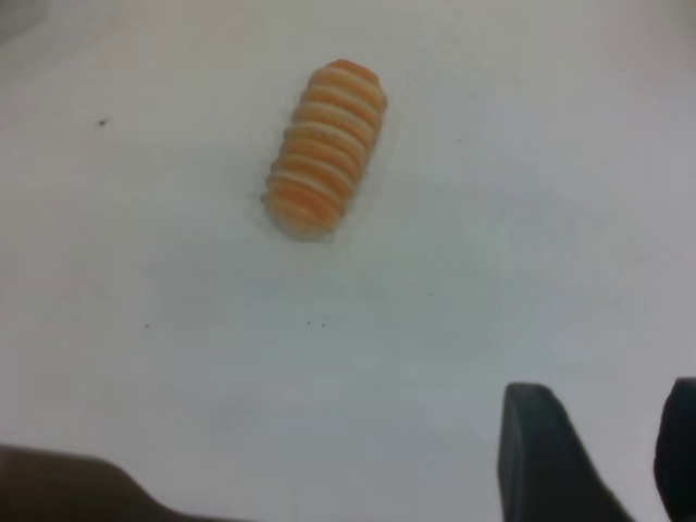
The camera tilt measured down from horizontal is 64 deg.
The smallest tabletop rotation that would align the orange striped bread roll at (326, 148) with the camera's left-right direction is 71 deg.
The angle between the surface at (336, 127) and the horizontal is 9 deg.
